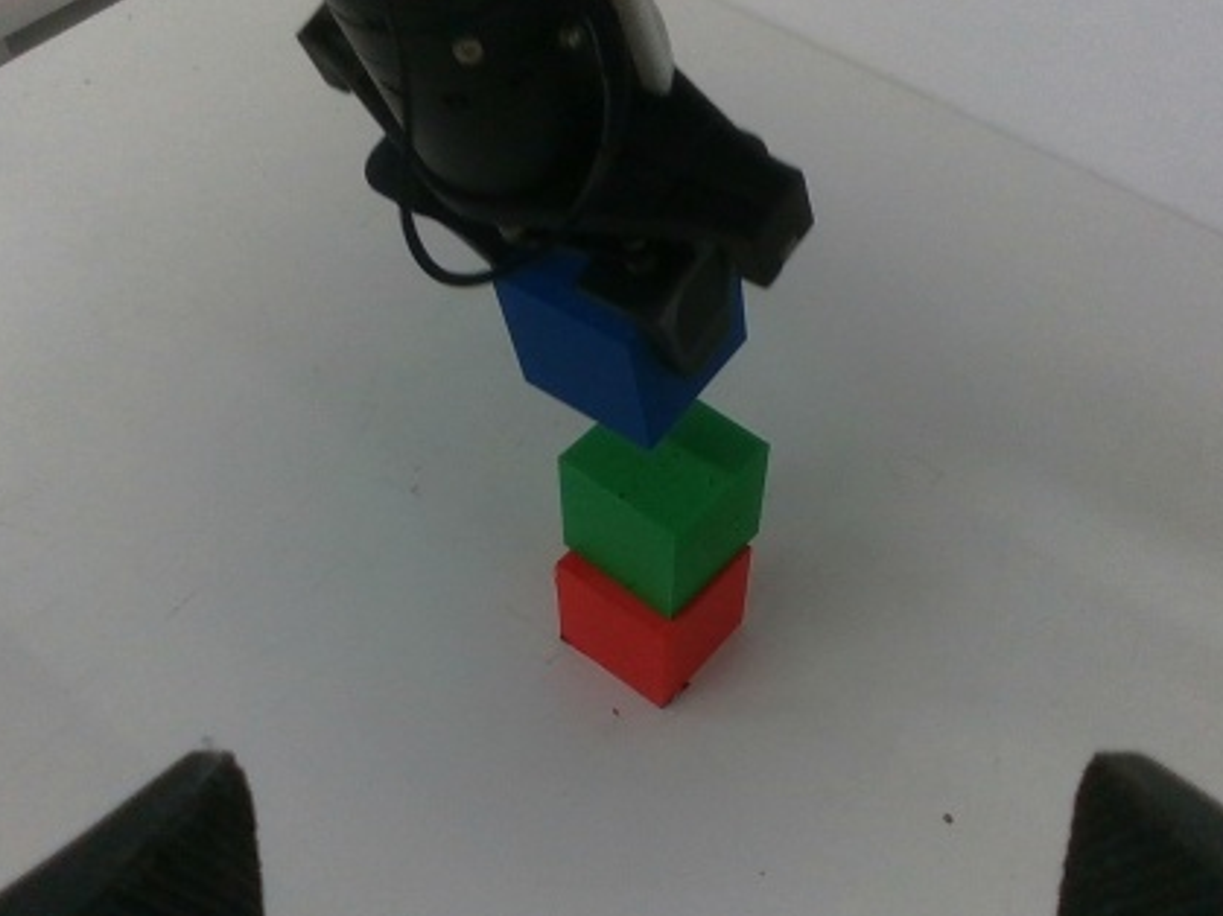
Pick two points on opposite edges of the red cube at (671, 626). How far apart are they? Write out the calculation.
True size ≈ 6.4 cm
Edges: (560, 630), (735, 624)
Size in the image = √((735 − 560)² + (630 − 624)²) = 175 px
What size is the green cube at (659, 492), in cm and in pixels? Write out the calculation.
True size ≈ 6.6 cm
Edges: (602, 571), (716, 416)
Size in the image = √((716 − 602)² + (571 − 416)²) = 192 px
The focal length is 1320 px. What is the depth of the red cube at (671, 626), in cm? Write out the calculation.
Depth = focal length × true size ÷ size in the image = 1320 × 6.4 ÷ 175 = 48.3 cm
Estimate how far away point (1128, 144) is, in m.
0.627
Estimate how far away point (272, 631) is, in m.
0.500
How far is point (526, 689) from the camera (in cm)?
48.3
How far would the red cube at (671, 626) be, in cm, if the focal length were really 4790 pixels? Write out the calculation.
Depth = focal length × true size ÷ size in the image = 4790 × 6.4 ÷ 175 = 175.2 cm
